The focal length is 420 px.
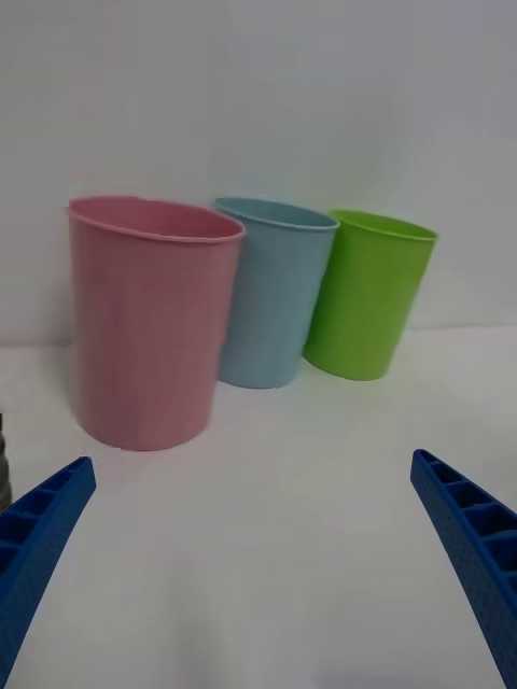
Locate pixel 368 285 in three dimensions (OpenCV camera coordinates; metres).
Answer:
(0.152, -0.083, 0.573)

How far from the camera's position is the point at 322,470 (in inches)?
17.68

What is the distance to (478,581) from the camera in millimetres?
102

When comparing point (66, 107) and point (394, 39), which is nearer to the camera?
point (66, 107)

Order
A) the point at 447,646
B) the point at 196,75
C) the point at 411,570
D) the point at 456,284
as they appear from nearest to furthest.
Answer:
the point at 447,646 < the point at 411,570 < the point at 196,75 < the point at 456,284

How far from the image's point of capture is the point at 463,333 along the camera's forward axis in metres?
0.89

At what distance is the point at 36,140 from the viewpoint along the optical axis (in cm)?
46.6

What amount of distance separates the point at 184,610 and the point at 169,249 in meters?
0.26

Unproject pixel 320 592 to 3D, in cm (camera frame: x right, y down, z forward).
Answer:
(4.8, 18.5, 31.5)

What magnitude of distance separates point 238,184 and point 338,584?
48.9 centimetres

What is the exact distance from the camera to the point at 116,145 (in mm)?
501

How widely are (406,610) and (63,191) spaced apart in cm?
54.5

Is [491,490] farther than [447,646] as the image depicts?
Yes

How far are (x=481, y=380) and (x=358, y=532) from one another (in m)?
0.46

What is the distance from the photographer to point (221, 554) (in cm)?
33.4

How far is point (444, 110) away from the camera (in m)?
0.65

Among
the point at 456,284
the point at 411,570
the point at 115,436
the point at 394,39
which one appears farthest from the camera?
the point at 456,284

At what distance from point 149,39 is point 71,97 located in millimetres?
108

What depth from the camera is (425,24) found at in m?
0.58

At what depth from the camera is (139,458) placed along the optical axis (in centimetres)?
42.5

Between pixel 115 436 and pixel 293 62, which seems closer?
pixel 115 436

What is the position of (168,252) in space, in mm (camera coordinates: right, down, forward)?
(-69, -74, 331)

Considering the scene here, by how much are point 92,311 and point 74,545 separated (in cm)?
18.7
